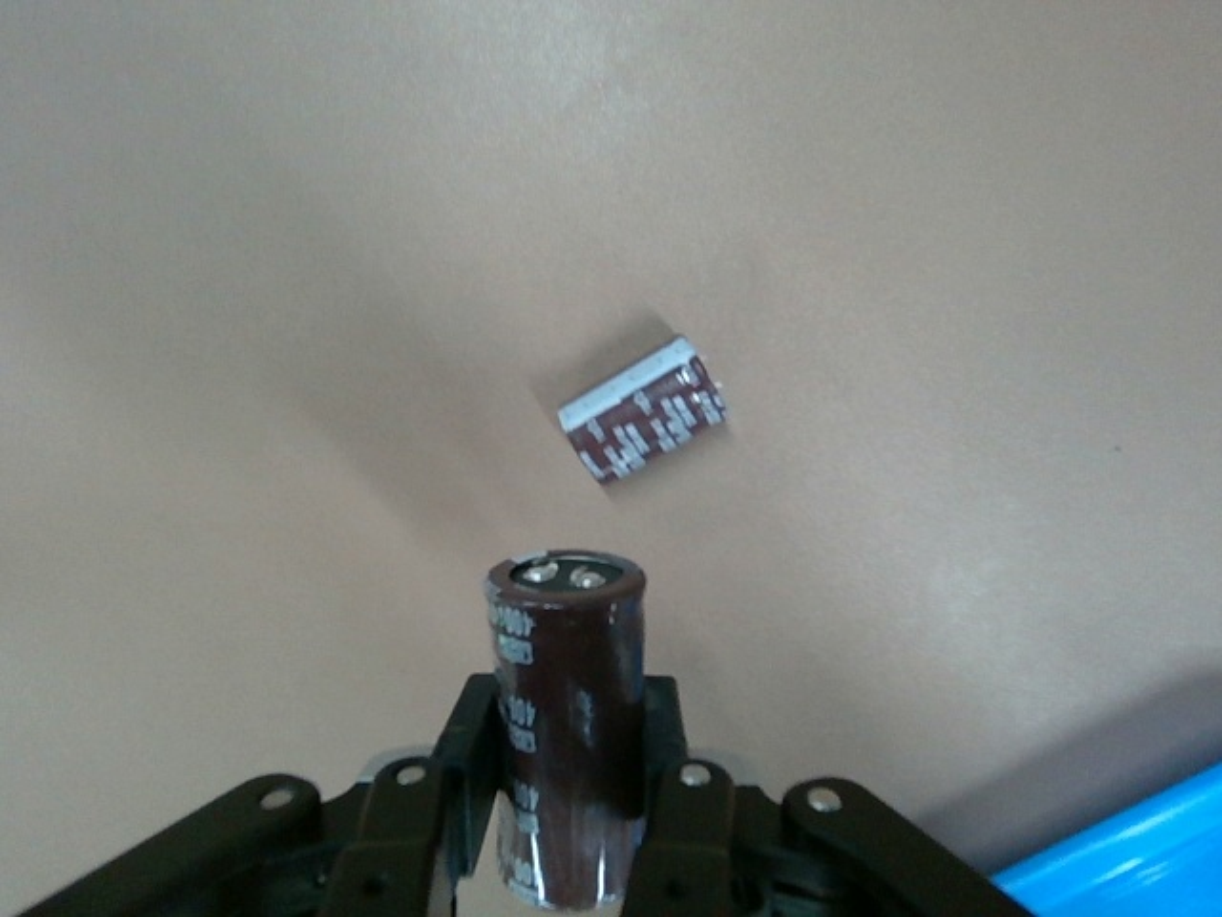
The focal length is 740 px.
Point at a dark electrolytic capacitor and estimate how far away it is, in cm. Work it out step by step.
Location: (566, 619)
Opposite edges: (506, 729), (640, 729)
Apparent size = 640 - 506 = 134 px
Real size ≈ 2.4 cm
Distance = focal length · real size / apparent size = 740 · 2.4 / 134 = 13.3 cm
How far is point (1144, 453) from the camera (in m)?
0.25
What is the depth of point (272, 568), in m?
0.26
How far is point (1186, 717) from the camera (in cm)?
26.5
